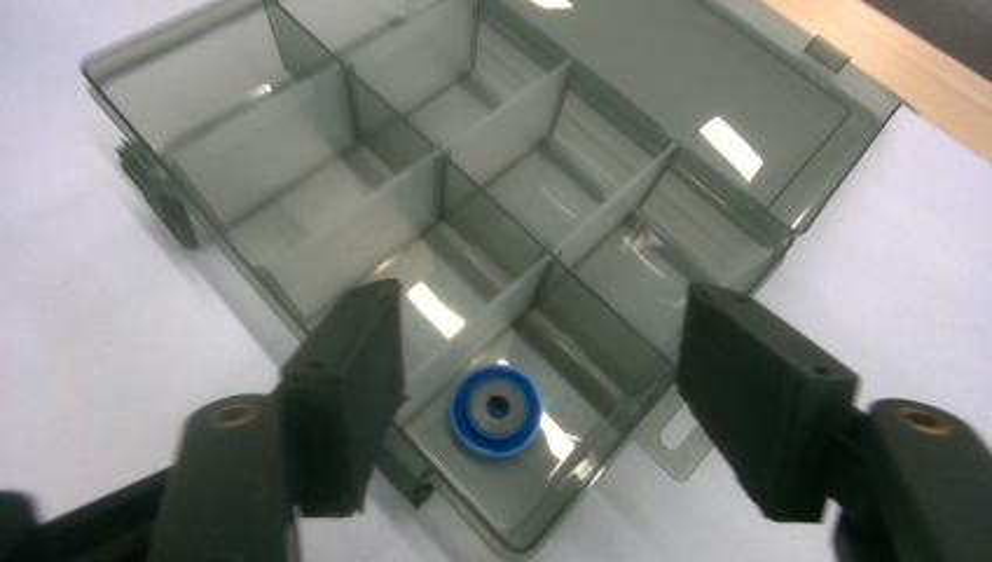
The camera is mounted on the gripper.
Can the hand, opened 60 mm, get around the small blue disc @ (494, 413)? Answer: yes
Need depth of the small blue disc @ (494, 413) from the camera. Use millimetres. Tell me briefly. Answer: The distance between the lens and the small blue disc @ (494, 413) is 162 mm.
